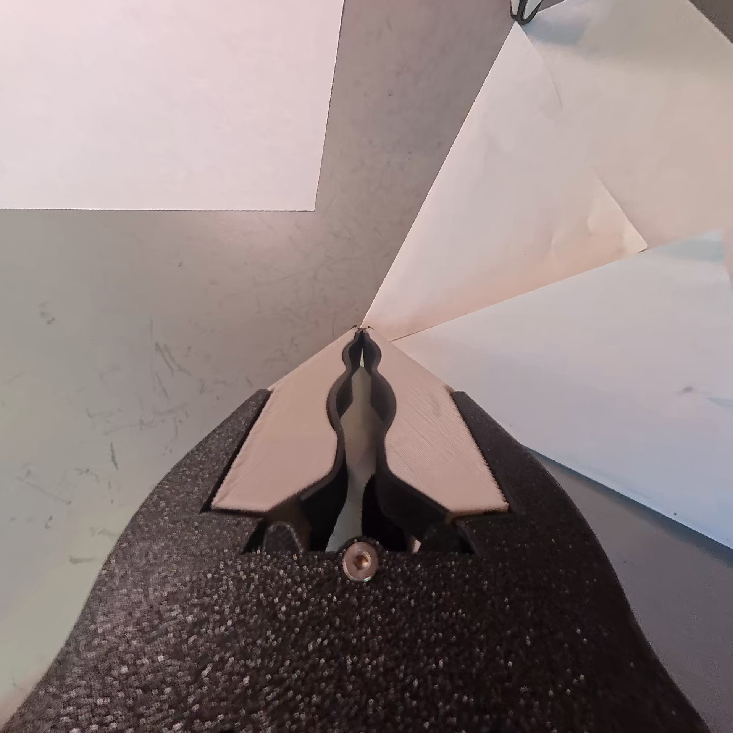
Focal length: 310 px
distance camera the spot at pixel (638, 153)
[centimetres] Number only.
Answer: 14.7
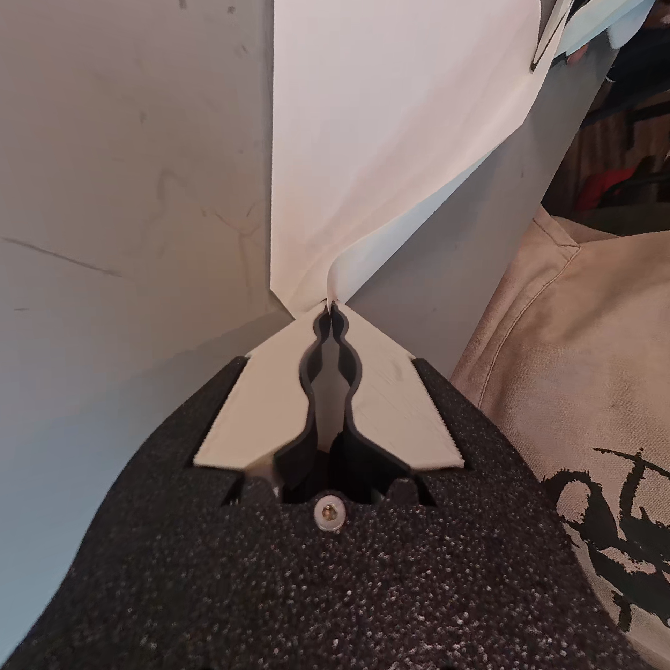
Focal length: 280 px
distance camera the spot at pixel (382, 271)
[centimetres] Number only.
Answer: 17.4
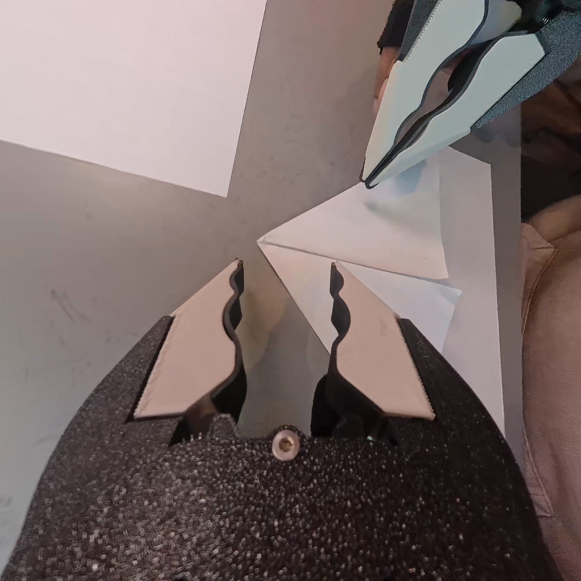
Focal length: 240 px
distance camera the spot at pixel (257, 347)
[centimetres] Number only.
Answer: 15.8
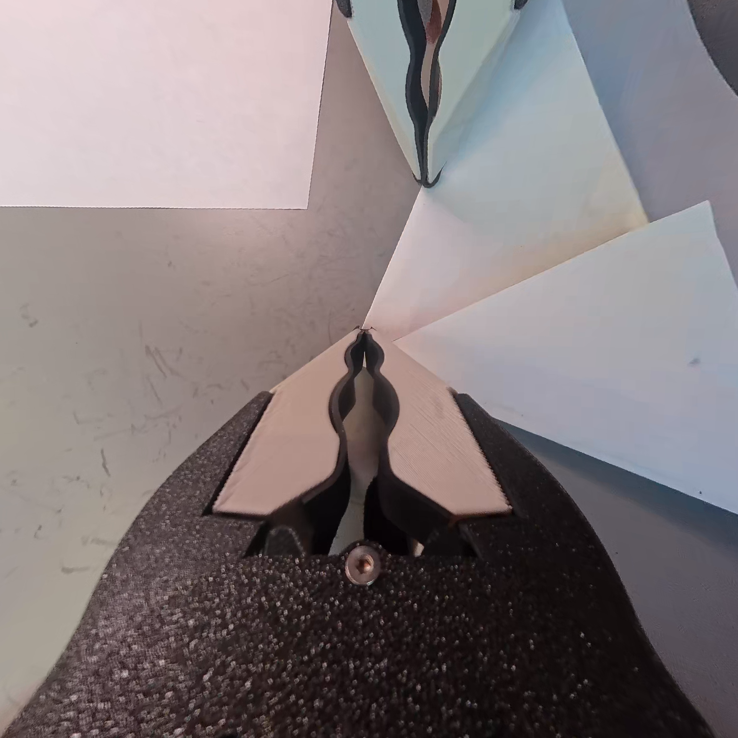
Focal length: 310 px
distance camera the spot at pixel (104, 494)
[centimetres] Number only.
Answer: 15.8
